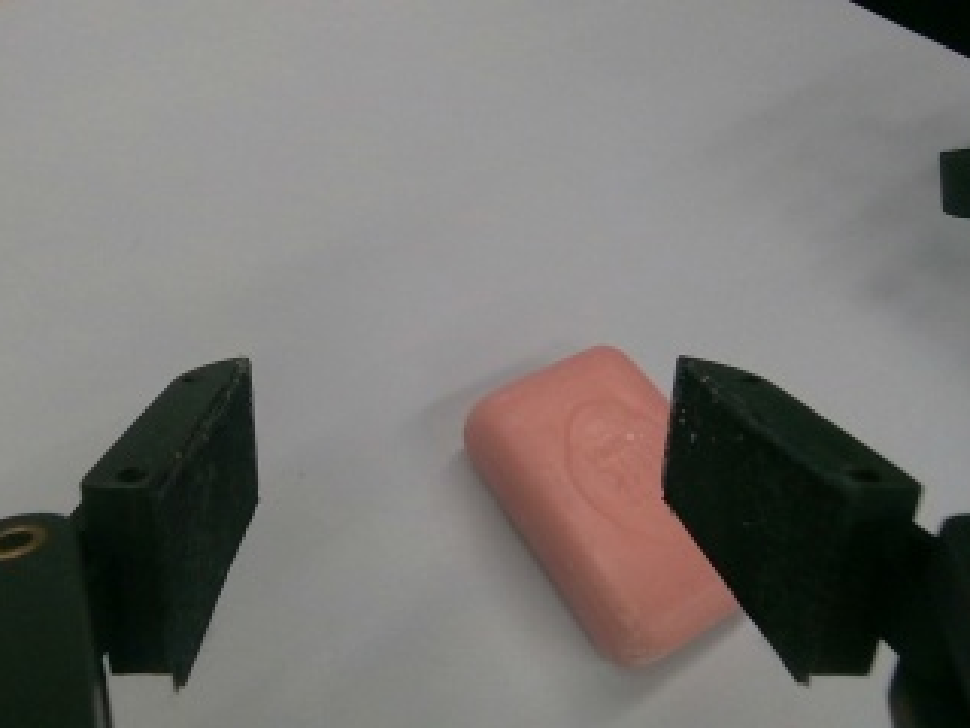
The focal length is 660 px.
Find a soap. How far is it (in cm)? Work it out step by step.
Position in the image: (595, 502)
Opposite edges: (537, 370), (677, 649)
Size in pixels = √((677 − 537)² + (649 − 370)²) = 312 px
True size ≈ 7.7 cm
Depth = focal length × true size ÷ size in pixels = 660 × 7.7 ÷ 312 = 16.3 cm
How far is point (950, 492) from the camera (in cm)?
20.1
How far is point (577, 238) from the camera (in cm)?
25.4
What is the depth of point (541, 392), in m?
0.181
